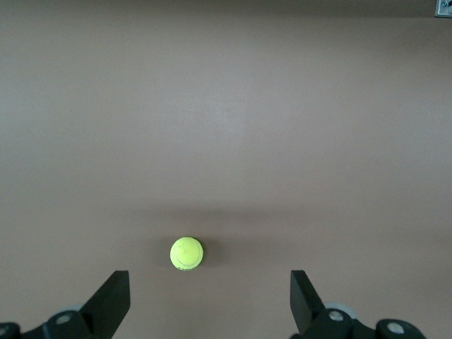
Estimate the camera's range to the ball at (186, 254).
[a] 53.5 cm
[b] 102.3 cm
[a] 53.5 cm
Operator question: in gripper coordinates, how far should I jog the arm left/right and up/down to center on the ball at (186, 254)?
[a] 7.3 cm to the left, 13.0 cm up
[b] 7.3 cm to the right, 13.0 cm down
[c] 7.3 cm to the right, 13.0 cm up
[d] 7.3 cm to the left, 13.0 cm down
[d] 7.3 cm to the left, 13.0 cm down
